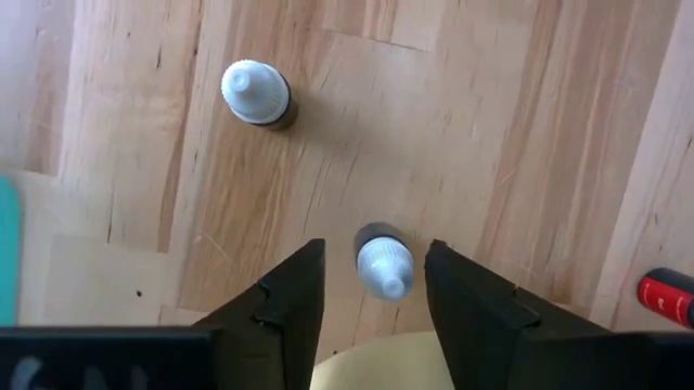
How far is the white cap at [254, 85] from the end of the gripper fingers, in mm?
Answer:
about 62 mm
